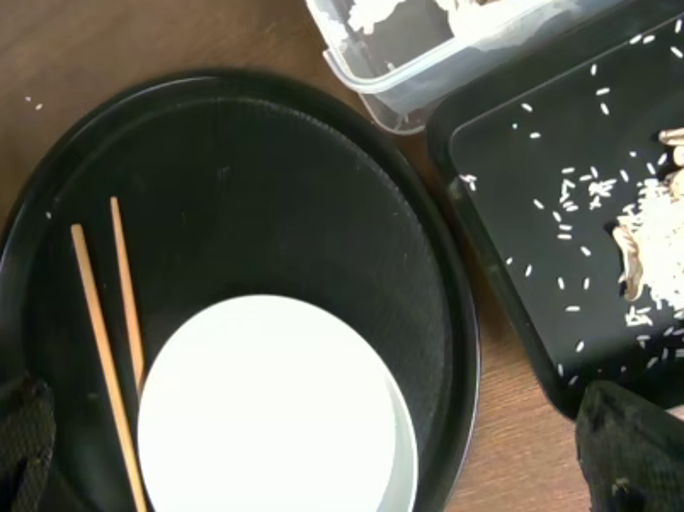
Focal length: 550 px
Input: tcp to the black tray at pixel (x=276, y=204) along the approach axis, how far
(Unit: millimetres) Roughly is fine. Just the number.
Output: 264
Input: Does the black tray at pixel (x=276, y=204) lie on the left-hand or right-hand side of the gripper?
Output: left
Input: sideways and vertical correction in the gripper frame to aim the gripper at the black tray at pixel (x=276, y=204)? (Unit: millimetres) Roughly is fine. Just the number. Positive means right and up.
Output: [-25, -82]
